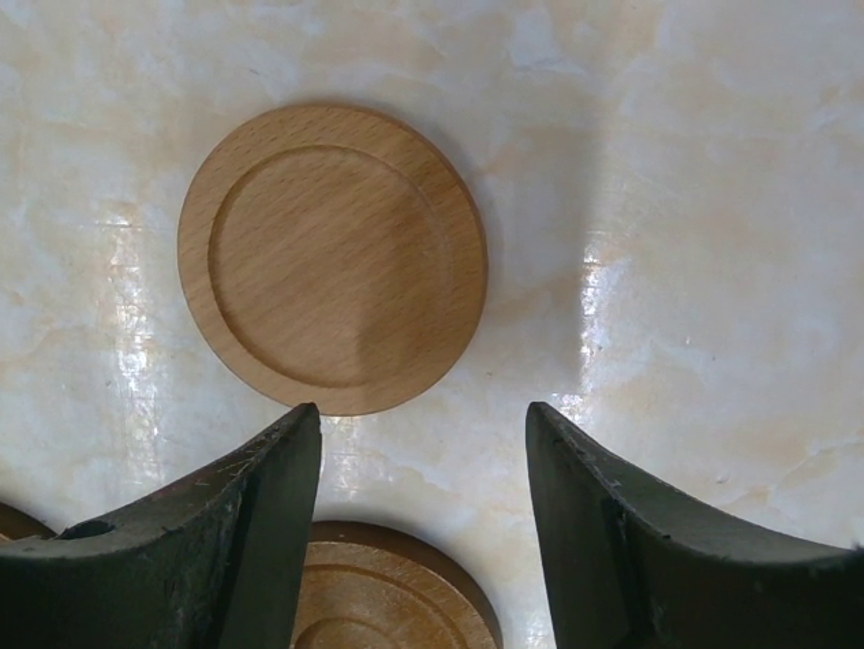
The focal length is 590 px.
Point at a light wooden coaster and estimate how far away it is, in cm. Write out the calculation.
Location: (330, 249)
Endpoints: (333, 105), (333, 414)
Size in the image = 414 − 105 = 309 px
True size ≈ 8.9 cm
Distance from the camera = focal length × true size ÷ size in the image = 590 × 8.9 ÷ 309 = 17.0 cm
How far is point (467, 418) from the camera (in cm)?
18.5
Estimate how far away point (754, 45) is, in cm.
14.7
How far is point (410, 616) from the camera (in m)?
0.199
